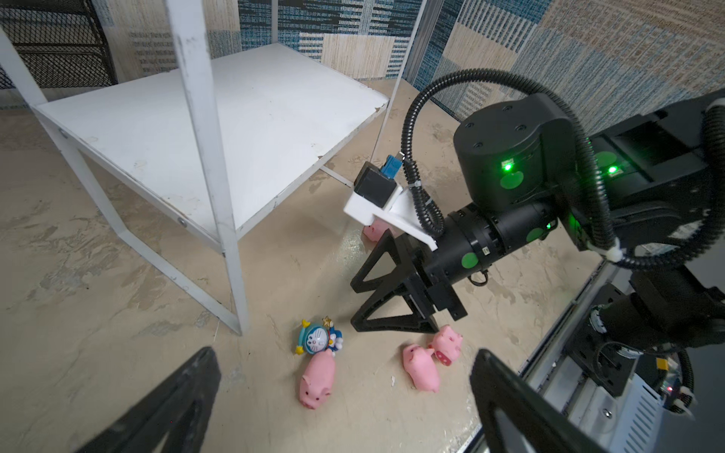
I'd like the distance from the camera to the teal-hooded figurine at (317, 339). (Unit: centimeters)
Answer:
The teal-hooded figurine at (317, 339) sits about 27.1 cm away.
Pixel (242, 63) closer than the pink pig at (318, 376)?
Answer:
No.
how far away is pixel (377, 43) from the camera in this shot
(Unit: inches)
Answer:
About 29.8 in.
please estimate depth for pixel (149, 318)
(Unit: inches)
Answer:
The depth is 10.7 in.
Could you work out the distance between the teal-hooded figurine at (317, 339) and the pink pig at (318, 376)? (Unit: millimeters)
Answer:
About 32 mm.
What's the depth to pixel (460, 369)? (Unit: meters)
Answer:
The camera is 0.312 m from pixel (460, 369).
